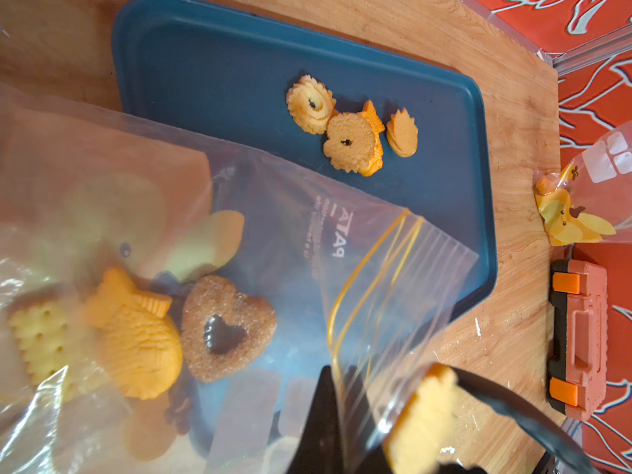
How far off is the heart cookie located at (227, 328) from whoever took this picture, in m?
=> 0.163 metres
what's the real distance the blue tray located at (213, 81) to the point at (301, 143)
(Unit: m)
=> 0.067 metres
From the camera, how far is the fish cookie located at (136, 328), in m?
=> 0.139 metres
Compare the depth of the blue tray located at (213, 81) and the square cracker located at (42, 340). Which is farther?
=> the blue tray
Estimate how far from the lens the point at (596, 177) is. (Unit: m)
=> 0.363 metres
Which lies at the greater depth: the point at (355, 157) or the point at (458, 239)?
=> the point at (458, 239)
Give me the depth of the point at (301, 143). (Unit: m)
=> 0.205 metres
